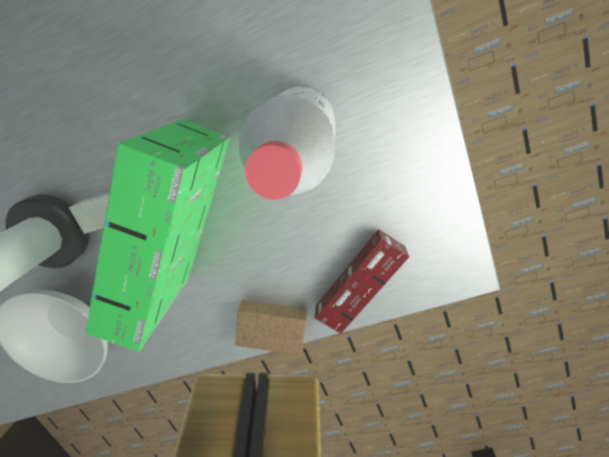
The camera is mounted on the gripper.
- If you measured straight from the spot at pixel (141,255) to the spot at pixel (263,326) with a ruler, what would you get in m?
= 0.201
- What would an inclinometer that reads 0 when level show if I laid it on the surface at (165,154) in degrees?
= 90
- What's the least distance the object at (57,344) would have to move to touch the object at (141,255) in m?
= 0.080
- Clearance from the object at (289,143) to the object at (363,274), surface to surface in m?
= 0.114
